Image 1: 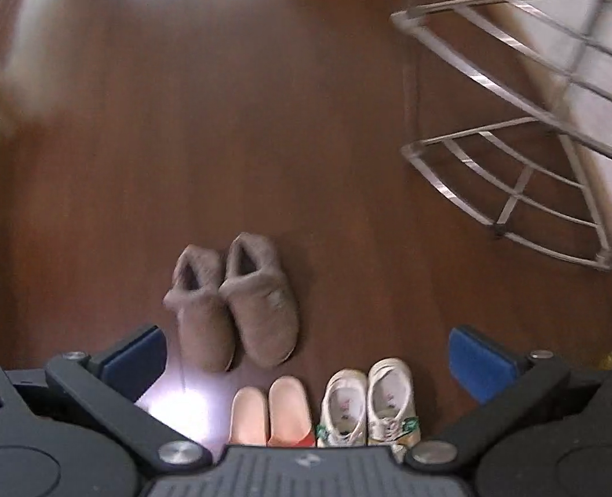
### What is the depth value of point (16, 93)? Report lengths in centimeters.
141.7cm

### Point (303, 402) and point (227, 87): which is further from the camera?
Point (227, 87)

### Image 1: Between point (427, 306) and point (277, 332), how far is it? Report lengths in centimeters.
30.6cm

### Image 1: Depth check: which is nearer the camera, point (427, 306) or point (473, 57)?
Point (427, 306)

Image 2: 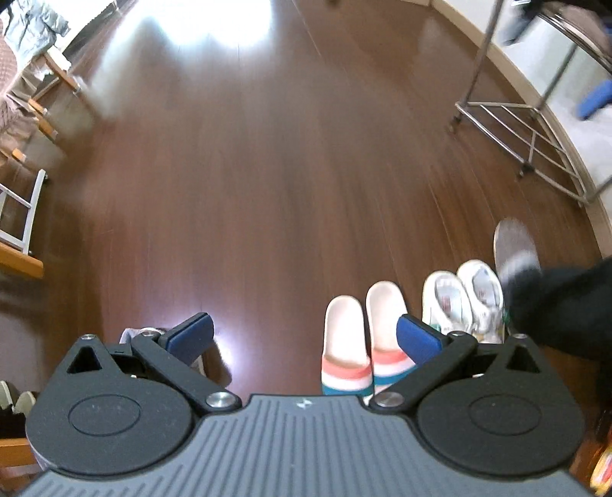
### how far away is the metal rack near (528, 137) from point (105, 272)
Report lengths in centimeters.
133.0cm

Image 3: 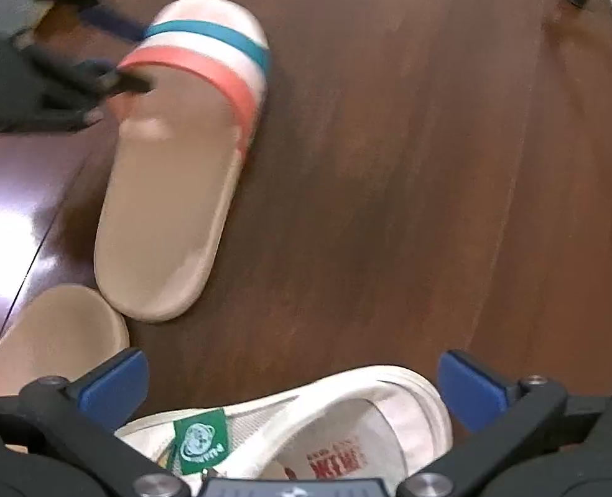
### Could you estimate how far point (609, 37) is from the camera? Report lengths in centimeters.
34.1cm

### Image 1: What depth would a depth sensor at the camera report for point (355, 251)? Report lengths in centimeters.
91.4cm

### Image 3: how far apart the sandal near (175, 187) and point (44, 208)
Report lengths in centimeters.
10.3cm

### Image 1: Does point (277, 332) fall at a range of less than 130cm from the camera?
Yes

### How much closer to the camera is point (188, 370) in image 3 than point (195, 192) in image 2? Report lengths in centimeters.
42.7cm

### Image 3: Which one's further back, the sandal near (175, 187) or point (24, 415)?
The sandal near (175, 187)

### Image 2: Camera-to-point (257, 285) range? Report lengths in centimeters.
59.6cm

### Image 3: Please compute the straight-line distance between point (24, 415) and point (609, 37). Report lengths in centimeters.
49.4cm

